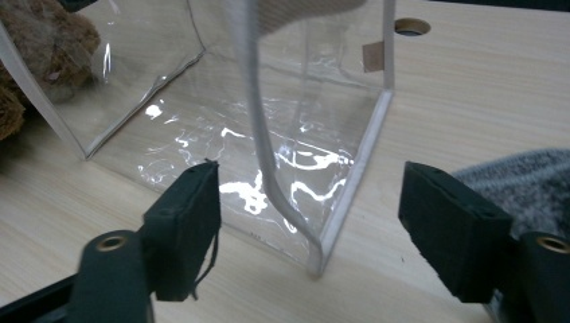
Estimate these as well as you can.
**Question:** Compute the depth of the surface at (456, 78) in camera coordinates. (in metres)
**Answer:** 0.305

**Question:** Distance between the surface at (456, 78) and the surface at (428, 221) please
(in metres)
**Answer:** 0.280

**Question:** What's the depth of the surface at (157, 181) in this frame? (in metres)
**Answer:** 0.253

**Question:** The surface at (428, 221) closer than 0.2 m to the lens? Write 1 for yes and 0 for no.
**Answer:** 1

**Question:** Find the real distance, not the image one, between the surface at (506, 15) and the surface at (179, 151). (in metres)
**Answer:** 0.439

**Question:** What's the distance from my viewpoint to the surface at (506, 15)? (in metres)
**Answer:** 0.378

